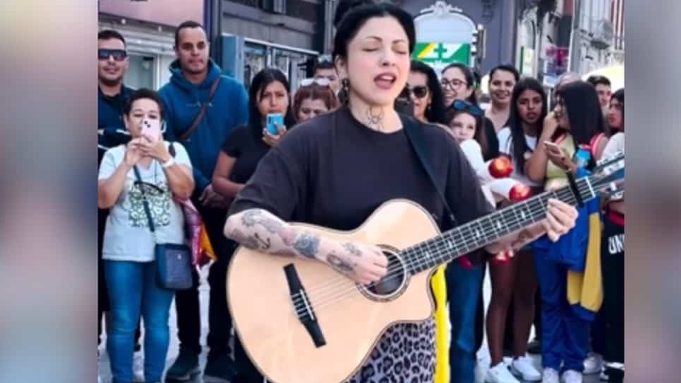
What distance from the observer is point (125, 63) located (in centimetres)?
462

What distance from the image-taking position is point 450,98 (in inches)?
215

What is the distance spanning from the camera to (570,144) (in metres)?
4.80

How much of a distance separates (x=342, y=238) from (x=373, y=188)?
15 cm

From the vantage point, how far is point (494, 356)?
5182 mm

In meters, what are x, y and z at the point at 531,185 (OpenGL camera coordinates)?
(0.98, 0.03, -4.90)

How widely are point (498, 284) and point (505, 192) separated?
801mm

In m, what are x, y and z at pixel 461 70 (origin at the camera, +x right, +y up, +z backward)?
(0.71, 0.71, -5.59)

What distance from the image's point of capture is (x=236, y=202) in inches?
96.4

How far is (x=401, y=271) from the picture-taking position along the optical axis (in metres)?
2.48

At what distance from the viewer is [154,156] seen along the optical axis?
4.11 metres

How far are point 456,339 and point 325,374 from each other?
2.38m

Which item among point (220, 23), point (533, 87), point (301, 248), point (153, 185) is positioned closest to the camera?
point (301, 248)

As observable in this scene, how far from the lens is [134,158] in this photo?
4.03m

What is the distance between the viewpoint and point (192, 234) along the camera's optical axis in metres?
4.42

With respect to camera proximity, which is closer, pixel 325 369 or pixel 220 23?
pixel 325 369

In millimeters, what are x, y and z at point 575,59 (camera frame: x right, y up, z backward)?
(8690, 4887, -35289)

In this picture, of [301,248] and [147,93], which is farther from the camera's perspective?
[147,93]

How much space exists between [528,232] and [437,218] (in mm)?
266

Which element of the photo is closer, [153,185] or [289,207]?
[289,207]

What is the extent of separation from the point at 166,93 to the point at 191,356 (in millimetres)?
1412

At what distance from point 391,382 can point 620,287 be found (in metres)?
2.41

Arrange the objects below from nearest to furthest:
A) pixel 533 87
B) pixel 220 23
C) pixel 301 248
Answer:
pixel 301 248
pixel 533 87
pixel 220 23
